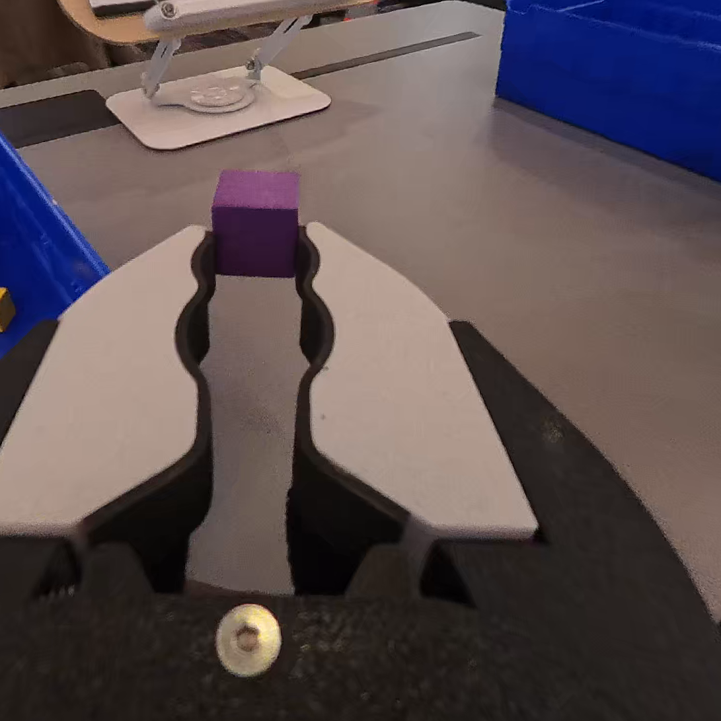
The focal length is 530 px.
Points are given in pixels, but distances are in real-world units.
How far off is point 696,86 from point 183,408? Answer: around 546 mm
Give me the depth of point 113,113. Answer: around 516 mm
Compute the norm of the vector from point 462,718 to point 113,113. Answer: around 622 mm
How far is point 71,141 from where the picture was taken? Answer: around 469 mm
